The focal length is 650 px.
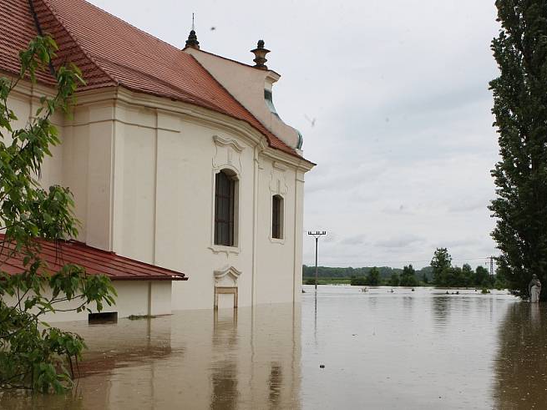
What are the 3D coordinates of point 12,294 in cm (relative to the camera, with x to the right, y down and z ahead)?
(-238, 81, 595)

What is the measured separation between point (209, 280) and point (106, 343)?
9076 millimetres

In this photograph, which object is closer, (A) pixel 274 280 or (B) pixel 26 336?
(B) pixel 26 336

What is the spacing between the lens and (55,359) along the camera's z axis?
632 centimetres

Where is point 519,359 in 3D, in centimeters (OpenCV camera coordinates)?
(336, 211, 888)

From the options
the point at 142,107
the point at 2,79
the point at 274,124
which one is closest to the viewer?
the point at 2,79

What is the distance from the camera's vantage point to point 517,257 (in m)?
29.3

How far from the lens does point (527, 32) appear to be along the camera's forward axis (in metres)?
29.6

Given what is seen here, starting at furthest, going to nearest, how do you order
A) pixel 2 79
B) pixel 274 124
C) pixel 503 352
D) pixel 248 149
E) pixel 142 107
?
pixel 274 124 → pixel 248 149 → pixel 142 107 → pixel 503 352 → pixel 2 79

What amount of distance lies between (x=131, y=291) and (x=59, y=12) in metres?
9.52

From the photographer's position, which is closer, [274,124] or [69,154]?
[69,154]

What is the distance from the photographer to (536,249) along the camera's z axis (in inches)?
1130

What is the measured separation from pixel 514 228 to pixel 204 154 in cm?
1662

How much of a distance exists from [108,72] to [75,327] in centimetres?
747

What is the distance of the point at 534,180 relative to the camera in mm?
28390

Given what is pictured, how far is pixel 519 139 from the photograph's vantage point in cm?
2914

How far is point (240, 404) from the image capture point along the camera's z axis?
5.57m

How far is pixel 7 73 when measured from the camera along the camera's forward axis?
15.5m

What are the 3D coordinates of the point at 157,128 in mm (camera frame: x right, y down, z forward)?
(-3186, -2108, 17898)

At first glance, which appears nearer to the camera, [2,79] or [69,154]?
[2,79]

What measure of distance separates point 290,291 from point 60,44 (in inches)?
510

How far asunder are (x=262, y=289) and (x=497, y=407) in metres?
18.5

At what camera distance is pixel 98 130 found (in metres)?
17.2
